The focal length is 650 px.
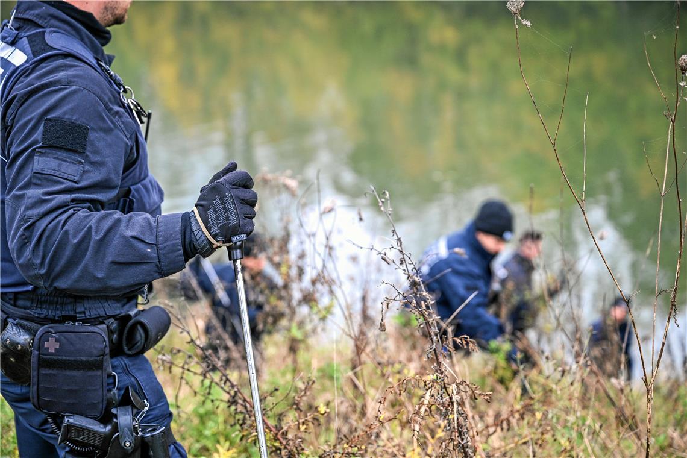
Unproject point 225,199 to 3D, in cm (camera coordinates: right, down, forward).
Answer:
(-34, -9, 186)

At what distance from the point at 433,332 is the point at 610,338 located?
2.47m

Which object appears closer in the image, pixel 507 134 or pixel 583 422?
pixel 583 422

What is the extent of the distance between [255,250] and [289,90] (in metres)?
14.7

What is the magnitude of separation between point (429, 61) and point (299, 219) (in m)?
18.7

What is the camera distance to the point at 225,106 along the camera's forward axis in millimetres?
16750

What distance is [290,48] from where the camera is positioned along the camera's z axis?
75.9ft

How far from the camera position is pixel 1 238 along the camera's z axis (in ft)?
6.59

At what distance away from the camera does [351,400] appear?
11.2 feet

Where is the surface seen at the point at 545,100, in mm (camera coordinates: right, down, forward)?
(834, -532, 2695)

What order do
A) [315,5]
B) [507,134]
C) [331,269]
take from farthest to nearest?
[315,5], [507,134], [331,269]

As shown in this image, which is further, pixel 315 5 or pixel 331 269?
pixel 315 5

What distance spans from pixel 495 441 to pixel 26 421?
2039 mm

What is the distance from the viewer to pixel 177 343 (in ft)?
20.2

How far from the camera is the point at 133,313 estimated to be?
83.8 inches

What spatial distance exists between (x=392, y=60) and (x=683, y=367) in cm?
1902

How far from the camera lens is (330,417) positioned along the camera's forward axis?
3.52 metres

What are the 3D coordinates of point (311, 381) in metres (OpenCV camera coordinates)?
(-0.13, 0.62, 2.65)

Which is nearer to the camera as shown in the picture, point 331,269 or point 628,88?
point 331,269

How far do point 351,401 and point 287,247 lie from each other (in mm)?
1335

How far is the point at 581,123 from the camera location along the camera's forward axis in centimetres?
1238

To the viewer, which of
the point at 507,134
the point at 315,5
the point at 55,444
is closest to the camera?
the point at 55,444

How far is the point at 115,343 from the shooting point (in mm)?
2043
